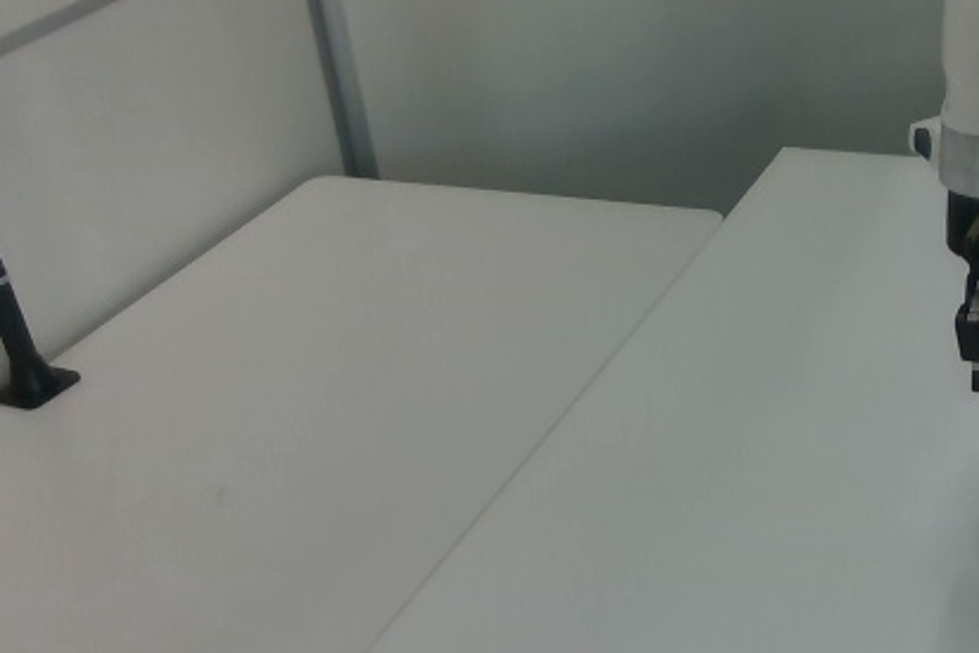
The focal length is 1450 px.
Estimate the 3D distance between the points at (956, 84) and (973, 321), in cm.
17.5
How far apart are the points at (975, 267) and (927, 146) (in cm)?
10.2
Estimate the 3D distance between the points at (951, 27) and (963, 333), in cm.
22.7
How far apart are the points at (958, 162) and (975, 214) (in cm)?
4.3
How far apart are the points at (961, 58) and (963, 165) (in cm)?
7.7
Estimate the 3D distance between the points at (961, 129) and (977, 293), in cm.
12.7
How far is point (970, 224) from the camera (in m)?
1.089
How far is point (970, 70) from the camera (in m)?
1.016
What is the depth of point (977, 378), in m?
1.180
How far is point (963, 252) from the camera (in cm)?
110.8
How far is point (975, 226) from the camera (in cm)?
108.9
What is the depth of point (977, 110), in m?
1.033
